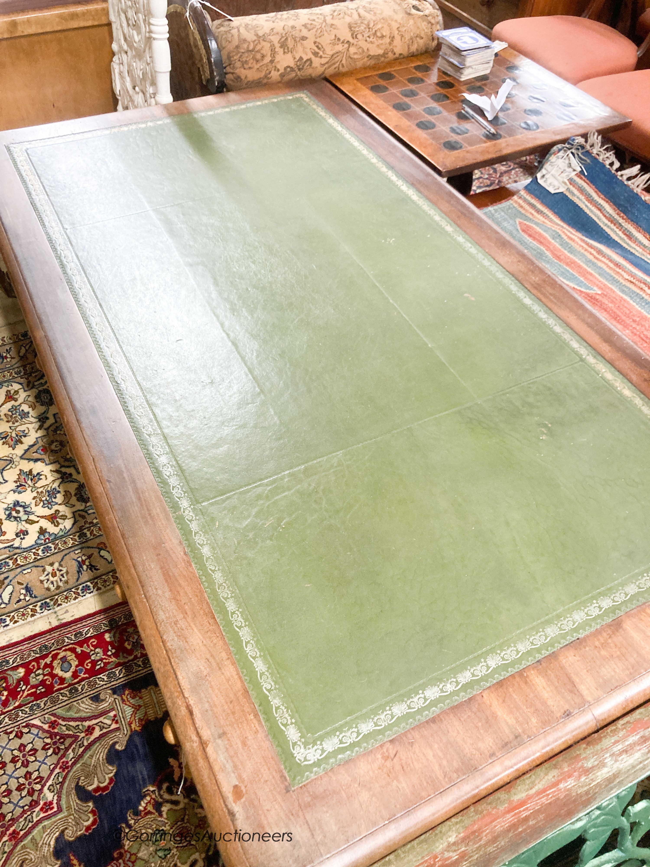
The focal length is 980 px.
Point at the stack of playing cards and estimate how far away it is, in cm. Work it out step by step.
Location: (465, 53)
Endpoints: (438, 37), (491, 65)
Size in pixels = √((491 - 438)² + (65 - 37)²) = 60 px
Actual size ≈ 13.2 cm
Depth = focal length × actual size / size in pixels = 980 × 13.2 / 60 = 215.6 cm
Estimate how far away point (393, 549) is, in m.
1.34
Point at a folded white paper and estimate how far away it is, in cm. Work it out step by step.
Location: (491, 101)
Endpoints: (475, 105), (514, 85)
Size in pixels = √((514 - 475)² + (105 - 85)²) = 44 px
Actual size ≈ 9.1 cm
Depth = focal length × actual size / size in pixels = 980 × 9.1 / 44 = 202.7 cm
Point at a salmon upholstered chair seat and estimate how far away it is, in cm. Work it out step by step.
Location: (569, 46)
Endpoints: (492, 30), (636, 60)
Size in pixels = √((636 - 492)² + (60 - 30)²) = 147 px
Actual size ≈ 39.9 cm
Depth = focal length × actual size / size in pixels = 980 × 39.9 / 147 = 266.0 cm
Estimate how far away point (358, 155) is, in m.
1.88
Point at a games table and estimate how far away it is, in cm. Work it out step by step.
Location: (459, 132)
Endpoints: (332, 80), (631, 121)
Size in pixels = √((631 - 332)² + (121 - 80)²) = 302 px
Actual size ≈ 63.8 cm
Depth = focal length × actual size / size in pixels = 980 × 63.8 / 302 = 207.0 cm
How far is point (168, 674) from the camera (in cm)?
124.8
